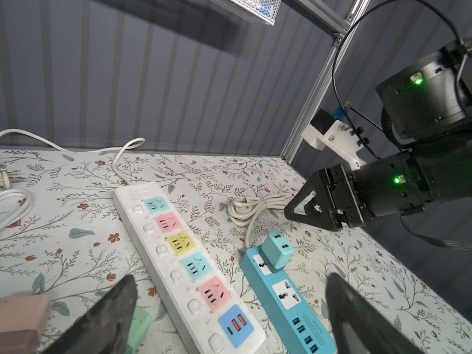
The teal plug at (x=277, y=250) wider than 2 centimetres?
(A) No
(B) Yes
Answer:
(B) Yes
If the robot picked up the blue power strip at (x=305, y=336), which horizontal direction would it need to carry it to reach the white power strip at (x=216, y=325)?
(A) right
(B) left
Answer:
(B) left
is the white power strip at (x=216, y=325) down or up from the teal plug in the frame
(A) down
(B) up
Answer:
(A) down
